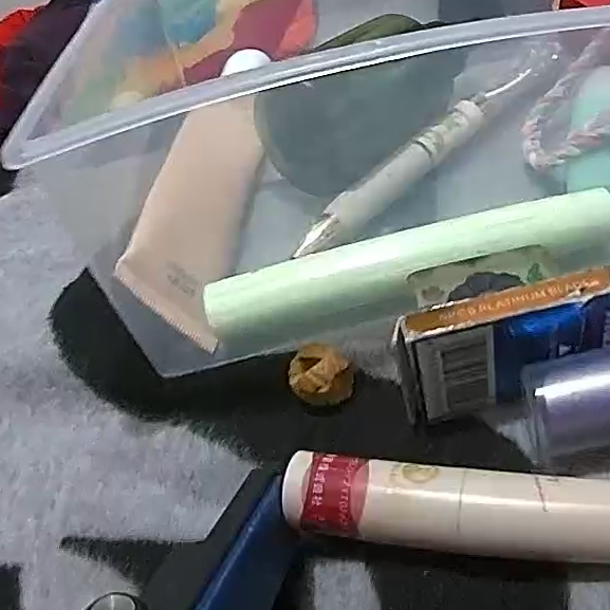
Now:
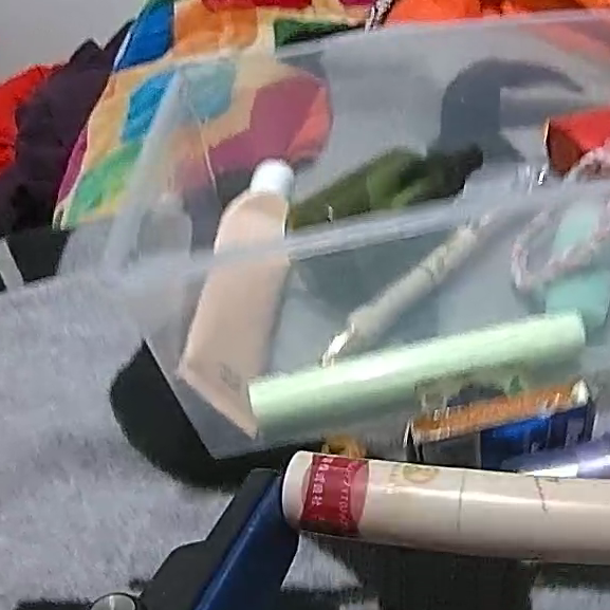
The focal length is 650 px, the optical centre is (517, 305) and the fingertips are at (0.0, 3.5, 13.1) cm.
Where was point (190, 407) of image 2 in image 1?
[135, 322]
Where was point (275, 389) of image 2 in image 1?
[238, 291]
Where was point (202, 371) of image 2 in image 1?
[146, 274]
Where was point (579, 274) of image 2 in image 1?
[606, 148]
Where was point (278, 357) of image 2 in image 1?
[246, 256]
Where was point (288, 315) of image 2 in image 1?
[259, 209]
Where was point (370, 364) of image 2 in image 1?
[354, 254]
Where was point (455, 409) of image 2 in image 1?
[459, 303]
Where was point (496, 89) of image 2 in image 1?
out of view
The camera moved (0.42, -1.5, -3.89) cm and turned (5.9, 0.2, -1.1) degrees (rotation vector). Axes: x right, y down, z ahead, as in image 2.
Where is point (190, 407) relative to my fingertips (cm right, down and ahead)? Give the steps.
In image 1: (135, 322)
Lens distortion: too large to triangulate
Depth ≈ 16.8 cm
Right of the camera ≈ -9.4 cm
Down from the camera ≈ 2.9 cm
Offset = (right, down, depth) − fingertips = (-9.4, 2.9, 16.8) − (0.0, 3.5, 13.1) = (-9.4, -0.6, 3.7) cm
Between the fingers? no
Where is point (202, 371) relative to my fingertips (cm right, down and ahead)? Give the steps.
In image 1: (146, 274)
Lens distortion: too large to triangulate
Depth ≈ 16.2 cm
Right of the camera ≈ -8.6 cm
Down from the camera ≈ 1.8 cm
Offset = (right, down, depth) − fingertips = (-8.6, 1.8, 16.2) − (0.0, 3.5, 13.1) = (-8.6, -1.7, 3.1) cm
Between the fingers? no
